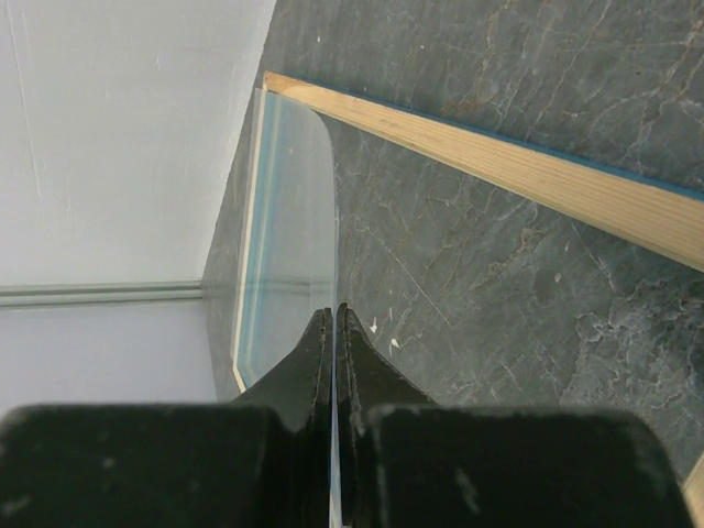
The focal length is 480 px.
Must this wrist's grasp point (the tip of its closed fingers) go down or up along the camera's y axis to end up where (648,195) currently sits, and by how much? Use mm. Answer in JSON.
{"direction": "up", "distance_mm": 36}

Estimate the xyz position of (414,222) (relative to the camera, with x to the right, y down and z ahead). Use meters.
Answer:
(0.034, -0.023, 0.266)

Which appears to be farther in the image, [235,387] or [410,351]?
[235,387]

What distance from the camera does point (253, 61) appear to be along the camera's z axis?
539 mm

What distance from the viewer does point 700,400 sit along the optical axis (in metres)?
0.140

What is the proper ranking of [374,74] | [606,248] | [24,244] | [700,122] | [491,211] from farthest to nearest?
[24,244]
[374,74]
[491,211]
[606,248]
[700,122]

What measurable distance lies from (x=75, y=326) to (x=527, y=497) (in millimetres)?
902

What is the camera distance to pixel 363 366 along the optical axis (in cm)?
9.5

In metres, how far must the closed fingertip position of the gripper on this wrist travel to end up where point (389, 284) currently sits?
0.142

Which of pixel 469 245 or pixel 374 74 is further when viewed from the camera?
pixel 374 74

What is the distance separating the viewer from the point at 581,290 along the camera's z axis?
0.571 feet

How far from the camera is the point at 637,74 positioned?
0.509 feet

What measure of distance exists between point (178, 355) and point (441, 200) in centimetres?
71.0

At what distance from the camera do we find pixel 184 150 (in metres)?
0.629

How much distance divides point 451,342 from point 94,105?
1.676 feet

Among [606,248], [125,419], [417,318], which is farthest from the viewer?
[417,318]

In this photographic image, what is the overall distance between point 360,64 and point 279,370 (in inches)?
10.73

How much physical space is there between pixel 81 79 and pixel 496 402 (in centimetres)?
53.8

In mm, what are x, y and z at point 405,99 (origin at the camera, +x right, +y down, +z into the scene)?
(30, -94, 271)

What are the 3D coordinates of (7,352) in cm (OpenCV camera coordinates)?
(-54.0, 13.9, 72.5)

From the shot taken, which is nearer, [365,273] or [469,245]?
[469,245]

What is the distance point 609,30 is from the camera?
16.3 cm

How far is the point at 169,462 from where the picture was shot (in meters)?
0.031

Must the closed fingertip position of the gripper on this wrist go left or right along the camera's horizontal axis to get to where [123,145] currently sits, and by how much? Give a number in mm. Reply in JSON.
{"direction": "left", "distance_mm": 286}

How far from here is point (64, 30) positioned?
0.464m

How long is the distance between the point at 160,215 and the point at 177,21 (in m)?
0.310

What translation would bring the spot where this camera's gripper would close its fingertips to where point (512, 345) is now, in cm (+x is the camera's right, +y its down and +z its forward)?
(7.3, 1.8, 5.5)
